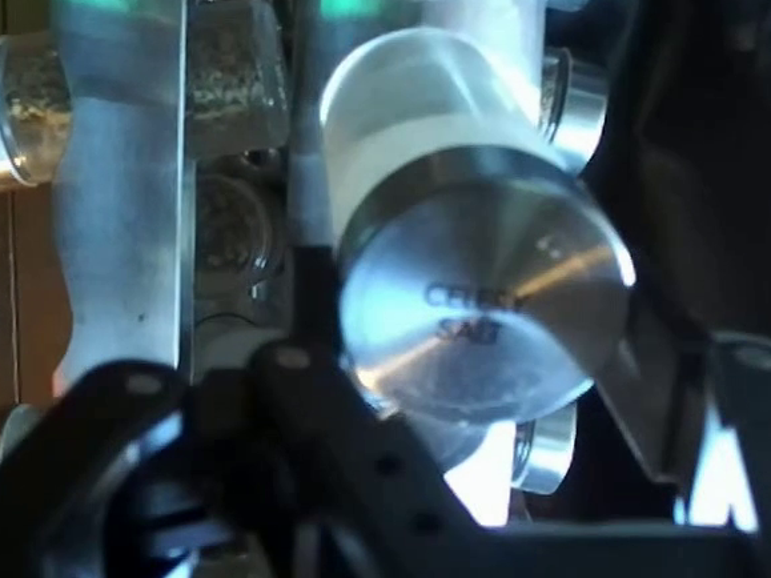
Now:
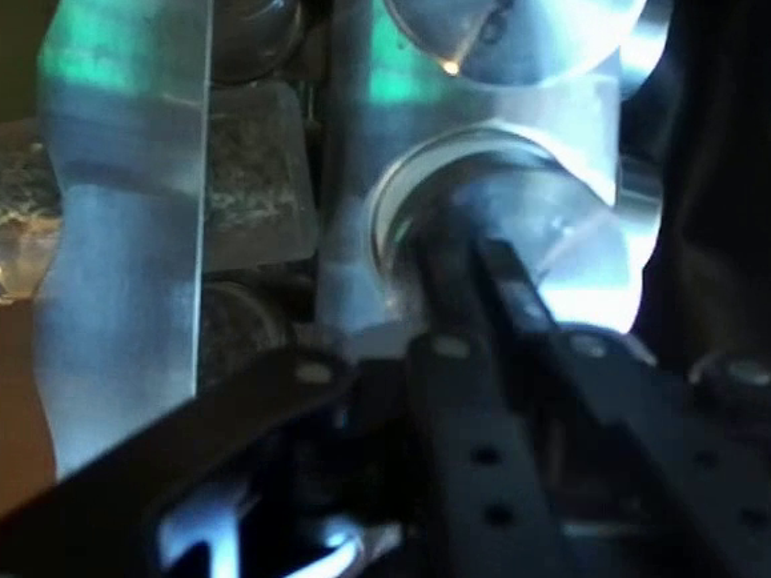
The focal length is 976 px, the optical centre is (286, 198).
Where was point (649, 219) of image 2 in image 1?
[595, 118]
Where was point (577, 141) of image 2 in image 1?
[496, 44]
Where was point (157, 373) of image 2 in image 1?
[150, 235]
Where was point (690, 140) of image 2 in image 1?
[649, 47]
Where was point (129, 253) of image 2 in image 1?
[126, 138]
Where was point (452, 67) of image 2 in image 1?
out of view
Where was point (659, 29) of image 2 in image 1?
out of view
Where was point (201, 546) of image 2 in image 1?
on the gripper
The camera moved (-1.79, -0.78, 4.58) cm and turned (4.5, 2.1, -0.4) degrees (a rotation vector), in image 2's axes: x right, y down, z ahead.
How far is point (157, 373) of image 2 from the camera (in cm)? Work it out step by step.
Same point in image 1: (150, 235)
Lens distortion: small
Without the rotation = (150, 235) rotated by (-4.5, -2.1, 0.4) degrees = (112, 312)
Shift in y = 312 − 373 = -61 px
Pixels from centre = 312 − 198 = 114 px
Depth = (focal length × move down − pixels from centre × move ahead) ÷ shift = (976 × (-0.78) − 114 × 4.58) ÷ (-61) = (-761.28 − 522.12) ÷ (-61) = -1283.4 ÷ (-61) = 21.0 cm
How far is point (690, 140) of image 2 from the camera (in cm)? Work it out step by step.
Same point in image 1: (649, 47)
Lens distortion: small
Without the rotation = (649, 47) rotated by (-4.5, -2.1, 0.4) degrees = (607, 128)
Shift in x = 607 − 690 = -83 px
Pixels from centre = 607 − 286 = 321 px
Depth = (focal length × move right − pixels from centre × move ahead) ÷ shift = (976 × (-1.79) − 321 × 4.58) ÷ (-83) = (-1747.04 − 1470.18) ÷ (-83) = -3217.22 ÷ (-83) = 38.8 cm
